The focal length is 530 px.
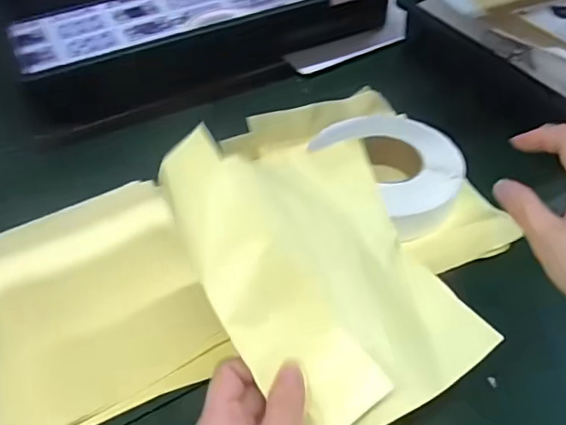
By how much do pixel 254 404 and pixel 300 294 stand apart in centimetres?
6.7

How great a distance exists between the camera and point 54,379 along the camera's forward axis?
457 mm

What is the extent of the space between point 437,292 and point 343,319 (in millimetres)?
93

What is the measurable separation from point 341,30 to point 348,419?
1.977 ft

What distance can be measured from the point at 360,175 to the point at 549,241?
140mm

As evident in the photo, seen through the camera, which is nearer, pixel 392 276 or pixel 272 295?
pixel 272 295

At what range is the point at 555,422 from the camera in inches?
18.35

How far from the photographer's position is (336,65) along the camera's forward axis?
2.548 ft

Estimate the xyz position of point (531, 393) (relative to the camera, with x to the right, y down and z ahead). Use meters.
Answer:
(0.237, 0.173, 0.486)

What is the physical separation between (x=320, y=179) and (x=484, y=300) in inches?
10.23

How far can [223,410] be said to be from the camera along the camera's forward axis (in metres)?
0.274

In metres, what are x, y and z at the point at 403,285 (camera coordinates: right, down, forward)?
(0.084, 0.051, 0.363)

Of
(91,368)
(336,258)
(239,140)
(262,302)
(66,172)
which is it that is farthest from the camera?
(66,172)

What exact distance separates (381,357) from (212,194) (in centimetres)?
13.6

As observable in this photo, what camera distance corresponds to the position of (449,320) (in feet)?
1.141

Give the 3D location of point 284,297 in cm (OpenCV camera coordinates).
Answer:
(0.1, 4.8, 29.4)

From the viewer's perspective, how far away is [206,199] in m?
0.293

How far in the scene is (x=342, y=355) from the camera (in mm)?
297

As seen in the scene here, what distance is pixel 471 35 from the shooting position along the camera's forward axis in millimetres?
656

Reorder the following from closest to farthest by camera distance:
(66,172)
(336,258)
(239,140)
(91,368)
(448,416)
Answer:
(336,258)
(91,368)
(448,416)
(239,140)
(66,172)

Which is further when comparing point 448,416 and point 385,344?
point 448,416

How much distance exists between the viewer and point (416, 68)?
0.762 meters

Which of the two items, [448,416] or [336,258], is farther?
[448,416]
